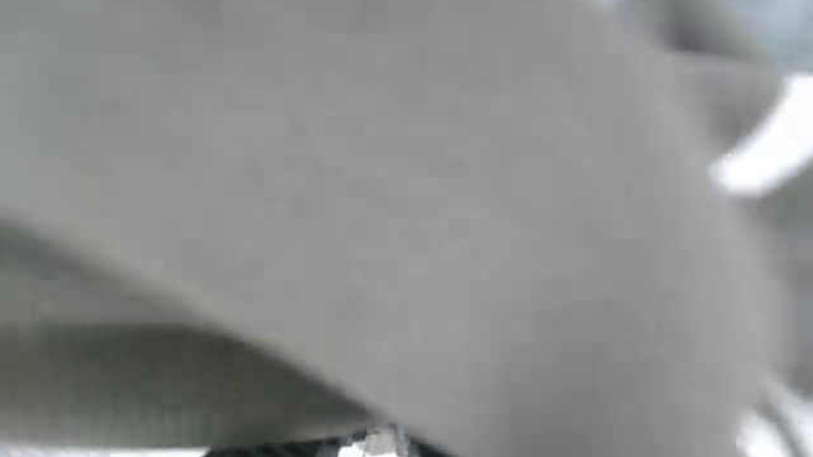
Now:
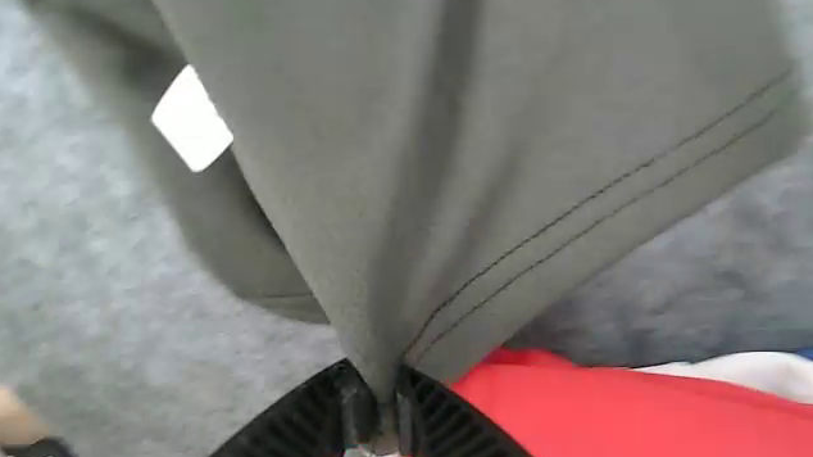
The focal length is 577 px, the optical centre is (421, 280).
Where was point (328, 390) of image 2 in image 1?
on the gripper
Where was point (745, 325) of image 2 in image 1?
out of view
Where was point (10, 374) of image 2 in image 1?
out of view
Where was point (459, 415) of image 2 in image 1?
on the gripper
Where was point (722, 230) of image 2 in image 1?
out of view
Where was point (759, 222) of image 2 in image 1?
out of view
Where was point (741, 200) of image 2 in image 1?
out of view
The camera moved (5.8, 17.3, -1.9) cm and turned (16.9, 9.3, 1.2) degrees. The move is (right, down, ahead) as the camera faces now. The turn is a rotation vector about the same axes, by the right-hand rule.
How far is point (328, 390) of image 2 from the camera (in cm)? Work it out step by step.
Match in image 1: it moves with the camera, so can't triangulate
Depth ≈ 11.8 cm
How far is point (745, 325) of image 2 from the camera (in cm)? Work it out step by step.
Match in image 1: out of view, so can't triangulate
Depth ≈ 19.3 cm
